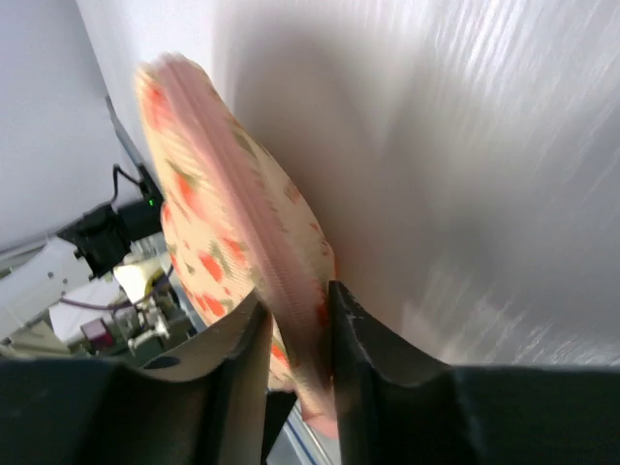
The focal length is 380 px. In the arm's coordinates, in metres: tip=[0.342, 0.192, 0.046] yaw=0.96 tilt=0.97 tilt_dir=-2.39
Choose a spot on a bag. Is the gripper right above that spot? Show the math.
Bag: at (213, 194)
Going straight down, the gripper lands at: (364, 254)
Error right in the picture ≈ -0.011 m
Error up in the picture ≈ 0.047 m
Picture right, in the arm's axes = (cos(yaw), sin(yaw)) = (cos(0.96), sin(0.96)) = (0.574, 0.819)
Picture up, in the arm's axes = (-sin(yaw), cos(yaw)) = (-0.819, 0.574)
Move = error right * picture right + error up * picture up = -0.011 * (0.574, 0.819) + 0.047 * (-0.819, 0.574) = (-0.045, 0.018) m
New position = tip + move = (0.342, 0.192) + (-0.045, 0.018) = (0.297, 0.210) m
Distance to move = sqrt((-0.045)^2 + 0.018^2) = 0.048 m
Lined up (within 0.02 m)? 0.048 >= 0.02, so no
